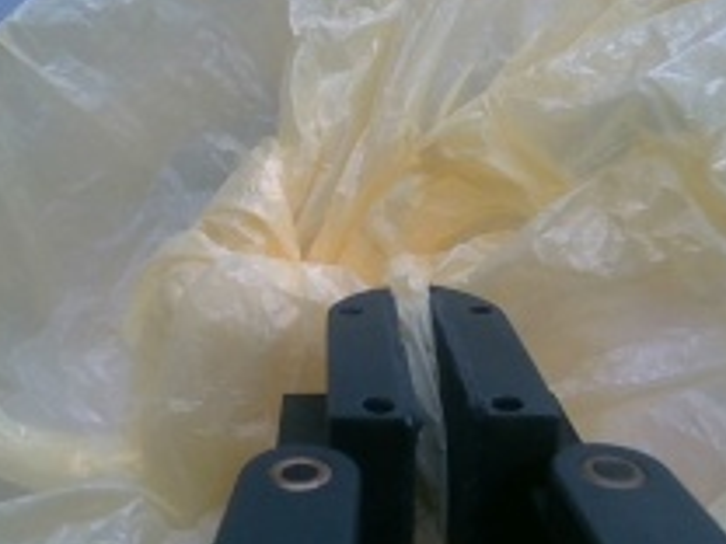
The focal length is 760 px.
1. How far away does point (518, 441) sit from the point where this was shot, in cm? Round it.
approximately 8cm
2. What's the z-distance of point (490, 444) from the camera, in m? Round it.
approximately 0.08m
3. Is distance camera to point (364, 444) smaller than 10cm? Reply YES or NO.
YES
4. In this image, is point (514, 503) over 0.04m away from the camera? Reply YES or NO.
YES
